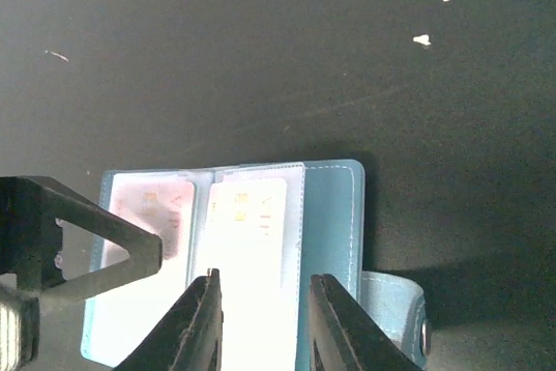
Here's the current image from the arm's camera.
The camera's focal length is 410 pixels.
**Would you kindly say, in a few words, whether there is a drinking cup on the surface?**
No, there isn't one

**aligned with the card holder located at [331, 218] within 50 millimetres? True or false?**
true

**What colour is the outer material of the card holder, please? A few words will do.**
Light blue

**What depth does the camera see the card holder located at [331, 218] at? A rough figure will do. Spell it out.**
one hundred fifty-four millimetres

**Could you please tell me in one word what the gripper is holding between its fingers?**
Nothing

